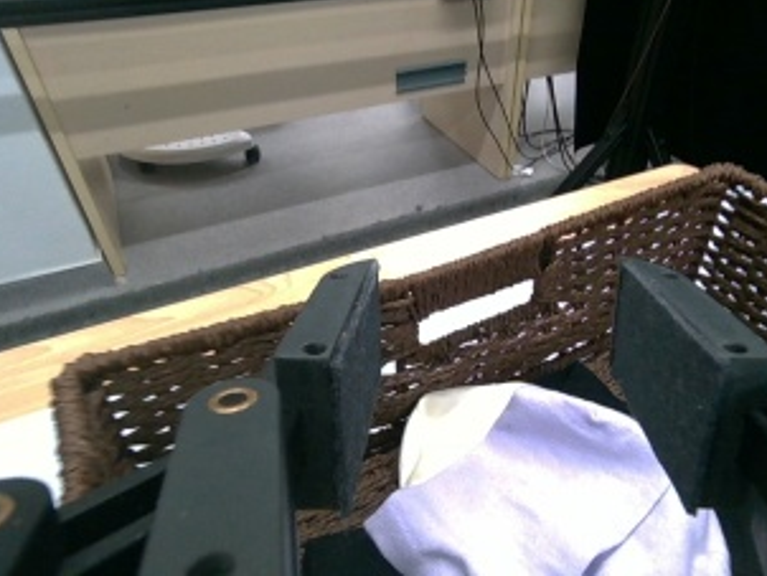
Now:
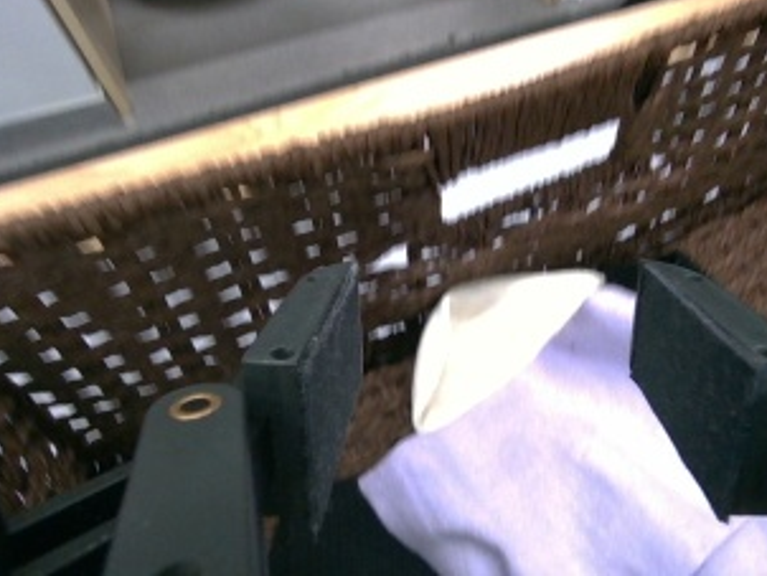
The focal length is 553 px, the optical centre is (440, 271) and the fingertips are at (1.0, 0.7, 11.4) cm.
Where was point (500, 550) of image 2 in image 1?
[462, 561]
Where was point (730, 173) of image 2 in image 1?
[618, 313]
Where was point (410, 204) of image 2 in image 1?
[398, 331]
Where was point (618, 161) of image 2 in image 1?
[535, 305]
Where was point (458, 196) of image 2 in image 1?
[429, 327]
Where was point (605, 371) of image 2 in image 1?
[532, 444]
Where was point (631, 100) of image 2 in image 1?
[537, 266]
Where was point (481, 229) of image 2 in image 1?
[445, 350]
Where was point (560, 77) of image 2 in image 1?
[490, 252]
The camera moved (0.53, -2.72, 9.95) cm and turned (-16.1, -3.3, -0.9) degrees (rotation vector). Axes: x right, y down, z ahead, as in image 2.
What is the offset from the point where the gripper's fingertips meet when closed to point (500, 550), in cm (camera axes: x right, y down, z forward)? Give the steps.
In image 1: (462, 561)
Lens distortion: small
With the camera's turn undone = (462, 561) rotated by (16.1, 3.3, 0.9) degrees = (488, 385)
Parallax in y = 385 − 550 = -165 px
Pixels from centre = 385 − 271 = 114 px
Depth = (focal length × move down − pixels from centre × move ahead) / parallax = (553 × (-2.72) − 114 × 9.95) / (-165) = (-1504.16 − 1134.3) / (-165) = -2638.46 / (-165) = 16.0 cm
Right of the camera = (x − centre x) × depth / focal length = (500 − 440) × 16.0 / 553 = 1.7 cm
Down from the camera = (y − centre y) × depth / focal length = (550 − 271) × 16.0 / 553 = 8.1 cm
Offset = (right, down, depth) − fingertips = (1.7, 8.1, 16.0) − (1.0, 0.7, 11.4) = (0.7, 7.4, 4.6) cm
Would the fingertips close on that exact spot? no
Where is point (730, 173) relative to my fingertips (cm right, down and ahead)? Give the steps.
In image 1: (618, 313)
Lens distortion: small
With the camera's turn undone = (618, 313) rotated by (16.1, 3.3, 0.9) degrees = (658, 158)
Parallax in x = 658 − 730 = -72 px
Pixels from centre = 658 − 440 = 218 px
Depth = (focal length × move right − pixels from centre × move ahead) / parallax = (553 × 0.53 − 218 × 9.95) / (-72) = (293.09 − 2169.1) / (-72) = -1876.01 / (-72) = 26.1 cm
Right of the camera = (x − centre x) × depth / focal length = (730 − 440) × 26.1 / 553 = 13.7 cm
Down from the camera = (y − centre y) × depth / focal length = (173 − 271) × 26.1 / 553 = -4.6 cm
Offset = (right, down, depth) − fingertips = (13.7, -4.6, 26.1) − (1.0, 0.7, 11.4) = (12.7, -5.3, 14.7) cm
Would the fingertips close on that exact spot? no
